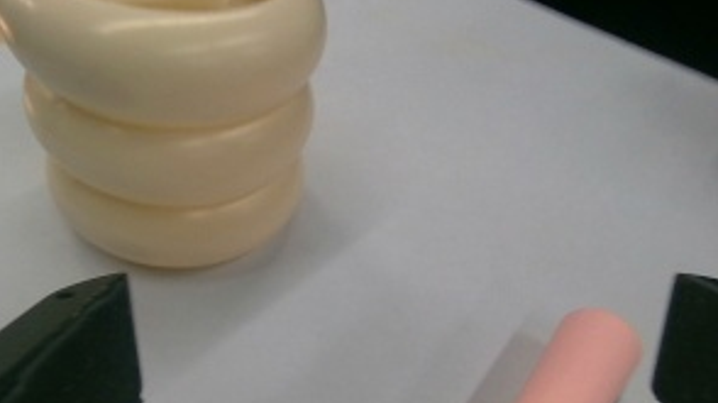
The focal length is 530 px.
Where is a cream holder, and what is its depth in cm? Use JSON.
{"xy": [169, 103], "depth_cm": 15.3}
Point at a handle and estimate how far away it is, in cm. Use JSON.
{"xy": [589, 360], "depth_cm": 18.4}
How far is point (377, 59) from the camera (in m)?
0.355
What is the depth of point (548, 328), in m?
0.229
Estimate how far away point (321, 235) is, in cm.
24.2
